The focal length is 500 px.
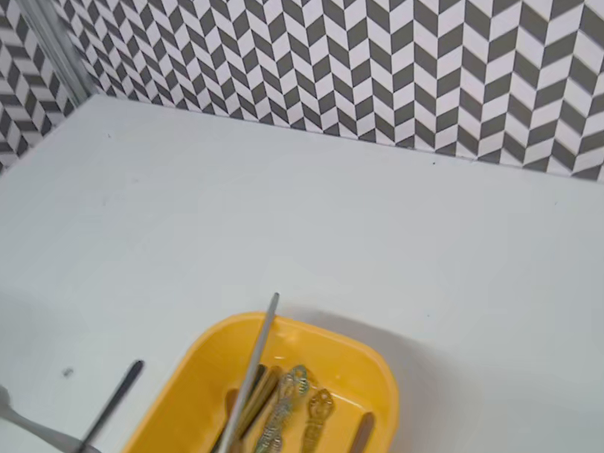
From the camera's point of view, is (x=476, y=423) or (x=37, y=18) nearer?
(x=476, y=423)

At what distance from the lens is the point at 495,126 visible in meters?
0.532

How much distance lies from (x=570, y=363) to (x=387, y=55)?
0.329m

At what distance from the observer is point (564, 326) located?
1.320 ft

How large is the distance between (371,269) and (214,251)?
165 millimetres

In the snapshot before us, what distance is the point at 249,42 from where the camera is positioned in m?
0.616

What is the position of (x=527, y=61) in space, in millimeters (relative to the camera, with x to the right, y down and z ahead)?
(206, -137, 481)

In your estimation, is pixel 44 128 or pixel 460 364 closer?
pixel 460 364

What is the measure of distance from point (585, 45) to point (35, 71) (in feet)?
2.376

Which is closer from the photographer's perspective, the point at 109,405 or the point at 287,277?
the point at 109,405

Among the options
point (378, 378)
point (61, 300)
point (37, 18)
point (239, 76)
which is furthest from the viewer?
point (37, 18)

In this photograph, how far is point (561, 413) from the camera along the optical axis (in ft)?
1.156

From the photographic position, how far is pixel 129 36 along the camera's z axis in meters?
0.704

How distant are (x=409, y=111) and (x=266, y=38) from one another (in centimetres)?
18.1

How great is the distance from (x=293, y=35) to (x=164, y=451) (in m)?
0.427

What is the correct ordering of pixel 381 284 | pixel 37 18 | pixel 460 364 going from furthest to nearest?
pixel 37 18 → pixel 381 284 → pixel 460 364

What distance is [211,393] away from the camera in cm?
39.4

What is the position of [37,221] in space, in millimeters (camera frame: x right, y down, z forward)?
(-318, -2, 607)

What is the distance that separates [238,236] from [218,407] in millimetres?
186

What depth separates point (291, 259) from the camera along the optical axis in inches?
19.61

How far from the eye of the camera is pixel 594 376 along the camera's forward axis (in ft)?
1.213

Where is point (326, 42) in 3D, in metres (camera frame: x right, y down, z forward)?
(0.028, -0.179, 0.568)

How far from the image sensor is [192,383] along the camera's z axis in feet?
1.235
